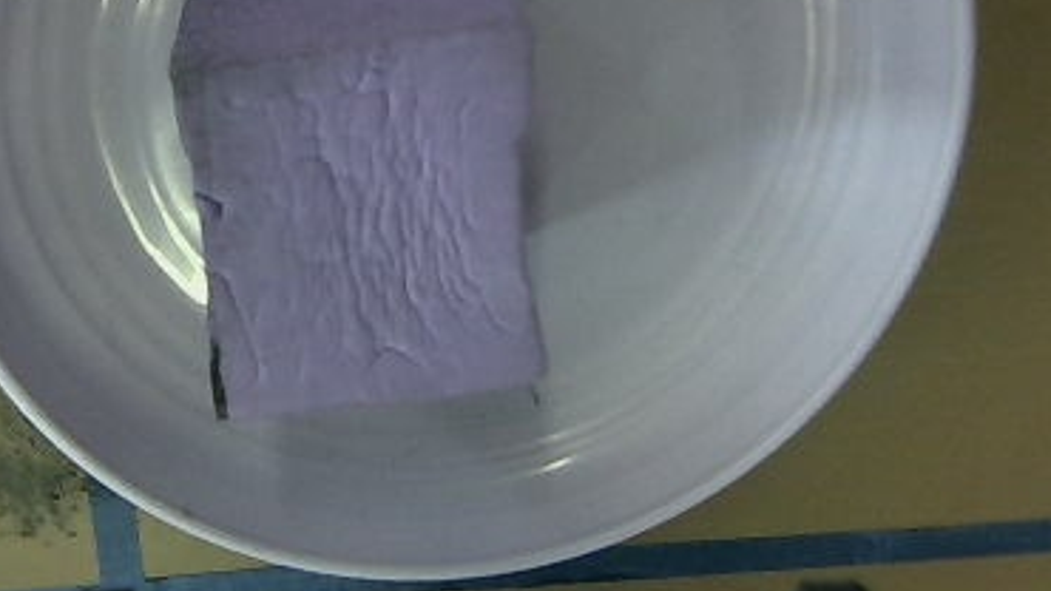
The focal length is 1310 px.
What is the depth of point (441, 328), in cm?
21.7
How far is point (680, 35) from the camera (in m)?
0.266
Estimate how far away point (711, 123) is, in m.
0.271
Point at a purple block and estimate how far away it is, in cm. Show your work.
Location: (353, 103)
Edge pixels: (199, 207), (518, 169)
Size in pixels = sqrt((518 - 199)**2 + (207 - 169)**2) = 321 px
Actual size ~ 5.1 cm
Depth = focal length * actual size / size in pixels = 1310 * 5.1 / 321 = 20.8 cm
